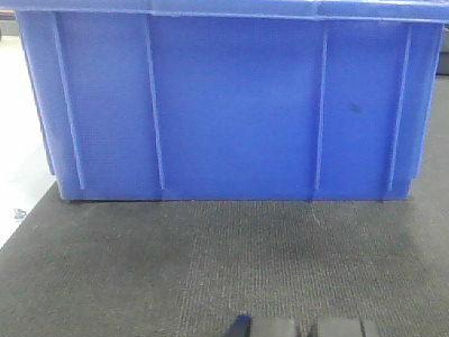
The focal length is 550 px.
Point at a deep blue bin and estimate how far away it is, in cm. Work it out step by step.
Location: (176, 96)
Edges: (36, 96), (430, 96)
Apparent size = 430 - 36 = 394 px
Real size ≈ 32.3 cm
Depth = focal length · real size / apparent size = 550 · 32.3 / 394 = 45.1 cm
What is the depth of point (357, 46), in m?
0.440
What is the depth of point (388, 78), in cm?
45.5
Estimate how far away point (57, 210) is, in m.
0.468
